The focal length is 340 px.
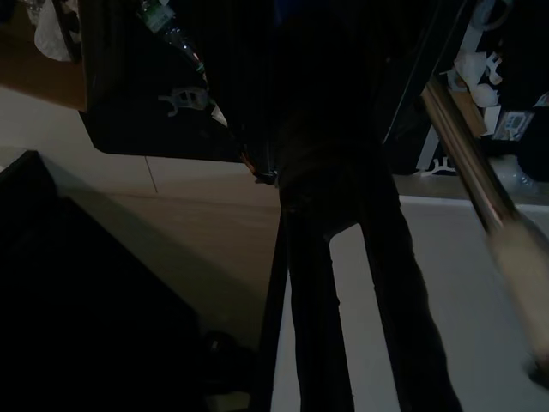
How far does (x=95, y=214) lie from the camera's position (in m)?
0.815

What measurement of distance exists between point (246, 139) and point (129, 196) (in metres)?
0.755

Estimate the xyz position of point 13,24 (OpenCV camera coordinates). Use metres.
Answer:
(-0.377, -0.268, 0.482)

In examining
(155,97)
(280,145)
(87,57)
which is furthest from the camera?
(155,97)

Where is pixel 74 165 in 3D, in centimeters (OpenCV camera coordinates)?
(-43.3, -10.0, 72.1)

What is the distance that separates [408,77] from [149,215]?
2.600ft

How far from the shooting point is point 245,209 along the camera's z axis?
728mm

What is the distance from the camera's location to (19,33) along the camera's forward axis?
1.604ft

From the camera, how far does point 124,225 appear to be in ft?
2.700

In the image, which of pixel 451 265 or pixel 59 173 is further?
pixel 59 173

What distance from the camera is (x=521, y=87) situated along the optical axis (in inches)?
19.43

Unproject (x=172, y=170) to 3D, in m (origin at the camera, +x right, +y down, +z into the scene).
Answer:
(-0.209, -0.084, 0.685)

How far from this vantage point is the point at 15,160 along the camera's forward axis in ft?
2.235

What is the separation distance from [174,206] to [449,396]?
29.32 inches

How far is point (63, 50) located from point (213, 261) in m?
0.556

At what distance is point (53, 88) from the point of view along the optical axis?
1.501ft

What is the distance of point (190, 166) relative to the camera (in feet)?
2.194

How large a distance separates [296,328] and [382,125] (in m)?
0.046

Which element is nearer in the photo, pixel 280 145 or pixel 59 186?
pixel 280 145

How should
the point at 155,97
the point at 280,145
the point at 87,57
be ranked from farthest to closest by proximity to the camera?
the point at 155,97 > the point at 87,57 > the point at 280,145

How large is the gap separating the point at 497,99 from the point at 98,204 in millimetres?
818

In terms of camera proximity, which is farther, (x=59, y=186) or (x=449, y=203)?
(x=59, y=186)

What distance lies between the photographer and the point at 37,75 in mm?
463
